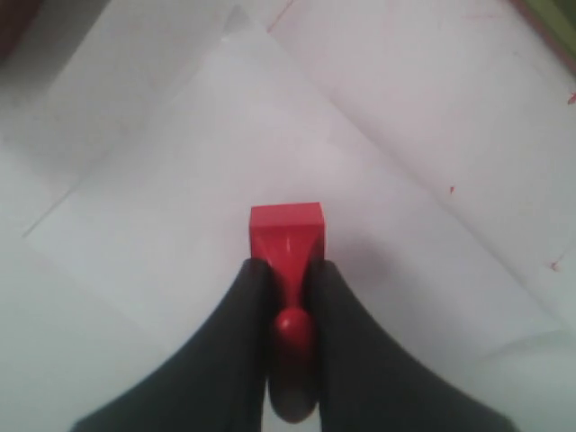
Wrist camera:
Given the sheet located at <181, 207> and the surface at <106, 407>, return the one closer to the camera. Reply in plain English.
Weighing the sheet located at <181, 207> against the surface at <106, 407> for camera distance, the nearer is the surface at <106, 407>.
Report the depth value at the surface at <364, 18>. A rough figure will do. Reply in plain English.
The camera sees the surface at <364, 18> at a depth of 0.14 m.
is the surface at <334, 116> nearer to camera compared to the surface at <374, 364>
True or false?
false
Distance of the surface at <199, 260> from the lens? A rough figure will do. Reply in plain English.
From the viewpoint of this photo, the surface at <199, 260> is 0.16 m away.
